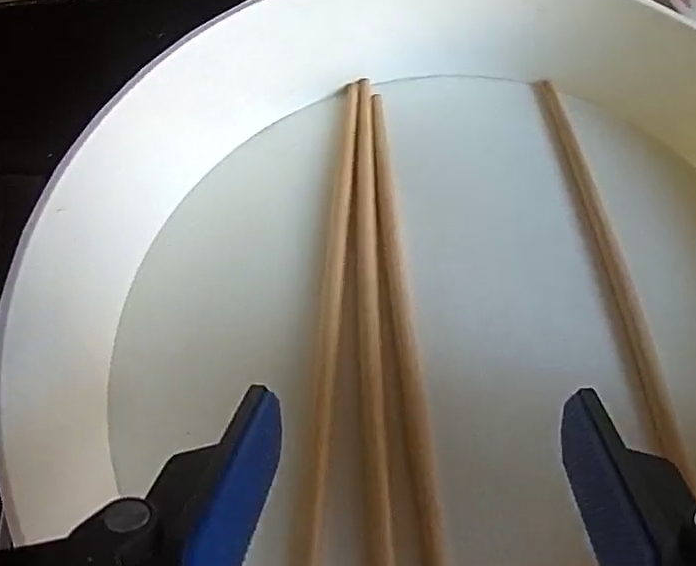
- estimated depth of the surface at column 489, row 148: 23.8 cm
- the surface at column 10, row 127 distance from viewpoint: 28.9 cm
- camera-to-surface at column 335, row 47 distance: 23.2 cm
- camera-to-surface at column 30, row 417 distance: 15.4 cm
